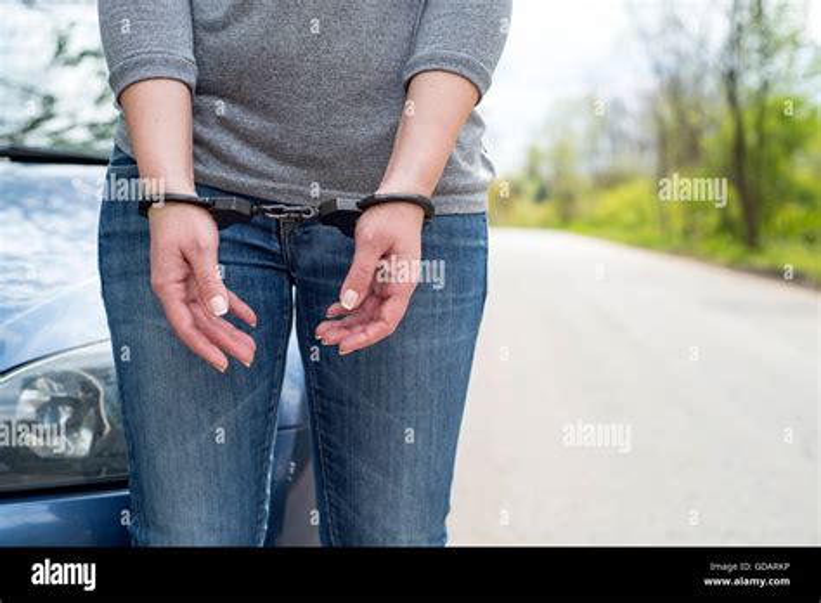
At what distance from the camera does the handcuff chain @ (286, 212) appear?
=> About 4.3 feet.
What is the Euclidean distance between the blue jeans @ (345, 395) and the point at (406, 203)?
=> Close to 0.7 feet.
Say whether the blue jeans @ (345, 395) is located less than 8.6 feet from the camera that shot this. True or false?
=> true
Find the real distance, not the image one, between the handcuff chain @ (286, 212) and the point at (276, 243).
=> About 0.1 feet.
What's the distance to the point at (350, 54) from the camera position?
=> 4.3 feet, roughly.
What distance is the point at (406, 203) from the camera at?
=> It's roughly 4.0 feet from the lens.
